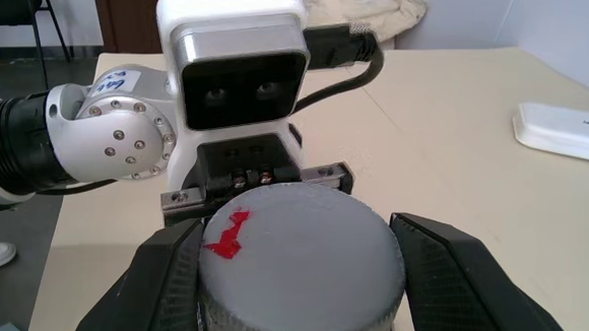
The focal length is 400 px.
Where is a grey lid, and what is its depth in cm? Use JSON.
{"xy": [309, 291], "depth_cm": 8.5}
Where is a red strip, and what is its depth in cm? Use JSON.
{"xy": [227, 248], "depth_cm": 9.5}
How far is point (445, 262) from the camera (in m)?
0.075
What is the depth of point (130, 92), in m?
0.214
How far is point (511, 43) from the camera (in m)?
0.784
